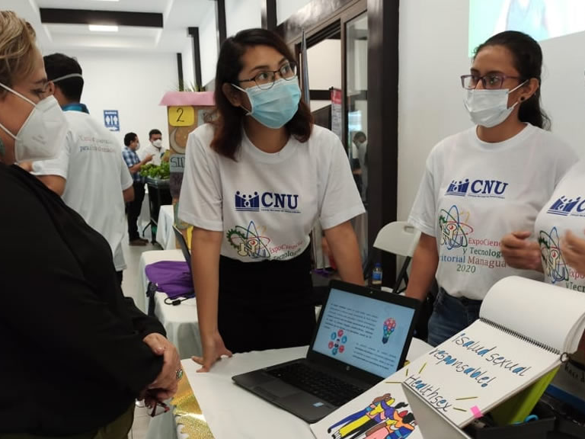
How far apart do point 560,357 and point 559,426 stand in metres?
0.12

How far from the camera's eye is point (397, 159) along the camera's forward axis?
2846 mm

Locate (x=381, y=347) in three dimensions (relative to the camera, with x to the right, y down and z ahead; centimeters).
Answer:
(19, 28, 108)

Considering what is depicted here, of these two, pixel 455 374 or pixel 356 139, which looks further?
pixel 356 139

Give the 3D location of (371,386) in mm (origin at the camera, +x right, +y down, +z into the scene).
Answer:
(168, 356, 1053)

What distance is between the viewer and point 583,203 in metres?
1.01

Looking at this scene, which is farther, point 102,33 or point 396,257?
point 102,33

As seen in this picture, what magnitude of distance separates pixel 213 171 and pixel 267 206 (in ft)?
0.59

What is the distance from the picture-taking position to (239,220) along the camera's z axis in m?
1.39

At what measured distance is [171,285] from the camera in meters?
2.51

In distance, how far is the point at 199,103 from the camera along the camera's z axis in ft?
11.2

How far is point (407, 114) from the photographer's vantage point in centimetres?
270

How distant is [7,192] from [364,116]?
118 inches

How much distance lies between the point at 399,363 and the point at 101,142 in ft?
6.05

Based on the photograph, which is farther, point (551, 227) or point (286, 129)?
point (286, 129)

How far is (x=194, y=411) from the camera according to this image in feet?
3.45

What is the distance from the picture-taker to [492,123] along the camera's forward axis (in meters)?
1.35

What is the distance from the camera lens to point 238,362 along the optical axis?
128cm

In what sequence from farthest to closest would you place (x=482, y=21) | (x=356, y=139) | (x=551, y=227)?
(x=356, y=139) > (x=482, y=21) > (x=551, y=227)

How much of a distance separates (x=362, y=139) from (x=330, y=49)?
2.33 metres

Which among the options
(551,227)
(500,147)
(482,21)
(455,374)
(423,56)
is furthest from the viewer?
(423,56)

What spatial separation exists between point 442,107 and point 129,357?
1962mm

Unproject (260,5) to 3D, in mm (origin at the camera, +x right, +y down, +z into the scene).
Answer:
(-343, -2287, 5351)
